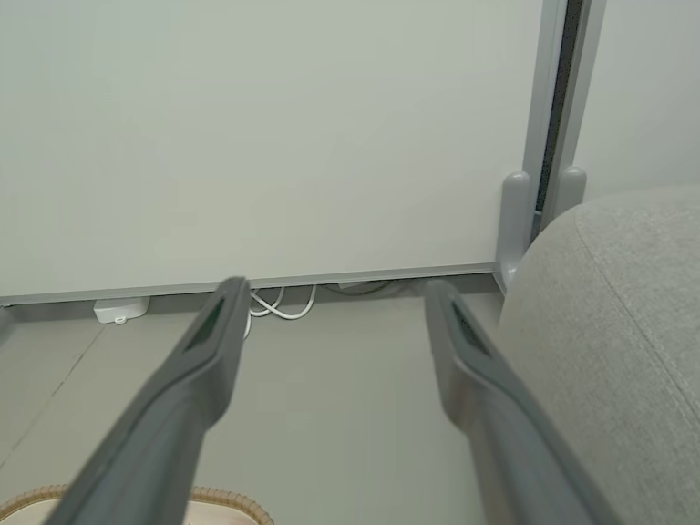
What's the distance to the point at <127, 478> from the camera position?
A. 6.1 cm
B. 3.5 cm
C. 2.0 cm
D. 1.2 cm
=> A
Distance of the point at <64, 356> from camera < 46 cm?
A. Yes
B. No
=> B
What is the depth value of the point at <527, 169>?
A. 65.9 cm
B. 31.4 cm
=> A
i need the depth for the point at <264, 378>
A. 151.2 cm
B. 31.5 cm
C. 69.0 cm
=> C
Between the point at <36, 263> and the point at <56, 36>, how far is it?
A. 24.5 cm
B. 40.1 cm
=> B
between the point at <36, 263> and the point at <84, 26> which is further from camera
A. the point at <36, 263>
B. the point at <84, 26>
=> A
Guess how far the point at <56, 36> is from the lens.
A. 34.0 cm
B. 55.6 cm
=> B
